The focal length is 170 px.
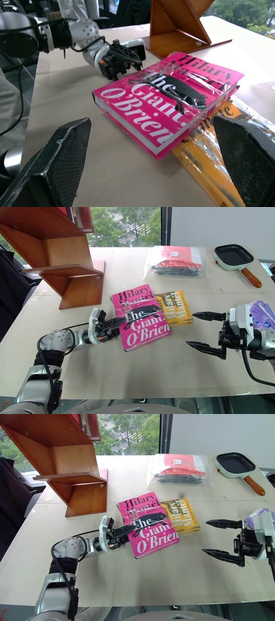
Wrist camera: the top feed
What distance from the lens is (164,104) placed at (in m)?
0.233

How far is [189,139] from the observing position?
0.774 feet

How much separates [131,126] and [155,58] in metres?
0.286

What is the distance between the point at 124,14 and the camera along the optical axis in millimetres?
907

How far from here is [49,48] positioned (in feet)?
1.100

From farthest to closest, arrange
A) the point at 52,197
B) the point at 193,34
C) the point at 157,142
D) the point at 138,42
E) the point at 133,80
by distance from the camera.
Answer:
the point at 193,34, the point at 138,42, the point at 133,80, the point at 157,142, the point at 52,197

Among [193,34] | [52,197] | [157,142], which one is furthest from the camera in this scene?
[193,34]

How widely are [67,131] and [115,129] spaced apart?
0.189 m

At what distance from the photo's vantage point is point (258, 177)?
0.209 ft

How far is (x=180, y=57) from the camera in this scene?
339mm

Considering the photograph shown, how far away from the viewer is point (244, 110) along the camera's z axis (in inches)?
11.22

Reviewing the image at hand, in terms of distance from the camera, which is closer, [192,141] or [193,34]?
[192,141]

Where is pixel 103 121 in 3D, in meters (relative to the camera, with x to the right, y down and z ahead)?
(-0.051, 0.029, 0.276)

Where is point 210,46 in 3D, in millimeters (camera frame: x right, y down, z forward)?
(234, -178, 520)

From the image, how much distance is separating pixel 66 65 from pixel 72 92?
0.127 meters

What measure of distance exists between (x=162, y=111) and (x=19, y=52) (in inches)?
10.65

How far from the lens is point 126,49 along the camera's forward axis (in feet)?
1.100

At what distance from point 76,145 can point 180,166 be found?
0.172m

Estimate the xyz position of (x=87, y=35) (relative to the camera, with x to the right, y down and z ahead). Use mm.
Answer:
(-101, -144, 357)

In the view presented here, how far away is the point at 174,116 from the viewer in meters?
0.215

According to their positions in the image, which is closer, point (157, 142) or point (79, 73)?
point (157, 142)

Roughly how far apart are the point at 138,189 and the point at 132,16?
0.903 metres

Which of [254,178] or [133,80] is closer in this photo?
[254,178]
